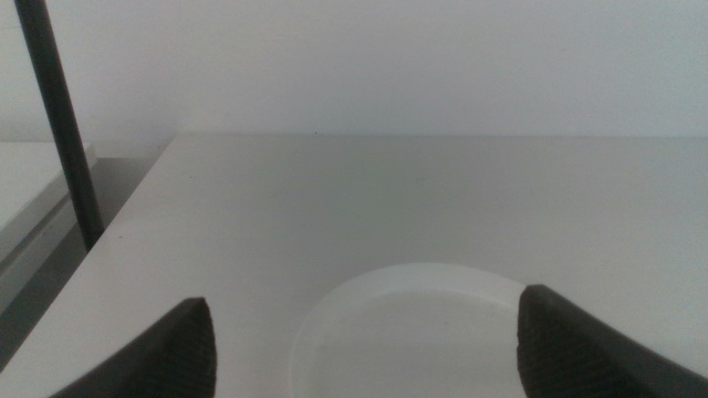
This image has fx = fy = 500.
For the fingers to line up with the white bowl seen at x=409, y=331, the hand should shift 0.032m right.
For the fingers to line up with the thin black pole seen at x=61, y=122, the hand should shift 0.232m left.
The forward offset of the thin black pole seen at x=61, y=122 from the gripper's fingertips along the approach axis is 0.292m.
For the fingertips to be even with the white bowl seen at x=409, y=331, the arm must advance 0.175m.
